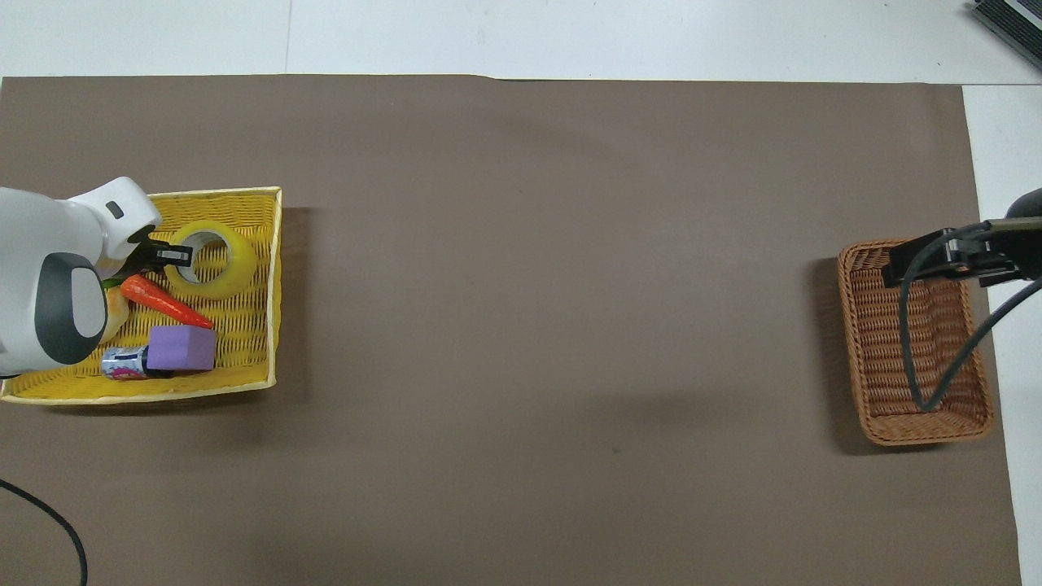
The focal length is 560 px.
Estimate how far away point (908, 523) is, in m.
0.840
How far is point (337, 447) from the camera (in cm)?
84.6
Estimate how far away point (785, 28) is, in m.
0.953
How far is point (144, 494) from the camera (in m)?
0.820
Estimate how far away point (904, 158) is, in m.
0.923
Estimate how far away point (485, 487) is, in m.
0.844
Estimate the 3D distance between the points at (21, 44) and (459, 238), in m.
0.812
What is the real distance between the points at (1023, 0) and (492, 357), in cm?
101.8
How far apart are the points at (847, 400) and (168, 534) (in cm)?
103.8
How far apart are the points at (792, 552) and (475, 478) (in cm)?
48.6
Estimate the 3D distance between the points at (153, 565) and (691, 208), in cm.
97.5
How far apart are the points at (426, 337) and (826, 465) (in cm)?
64.4
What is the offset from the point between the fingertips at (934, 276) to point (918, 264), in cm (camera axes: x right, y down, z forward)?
-7.0, -0.7, -7.7
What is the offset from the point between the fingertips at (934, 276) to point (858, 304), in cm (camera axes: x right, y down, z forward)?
12.1, 3.3, 31.8
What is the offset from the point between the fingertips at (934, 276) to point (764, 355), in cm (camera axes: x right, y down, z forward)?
-0.7, 11.3, 34.8
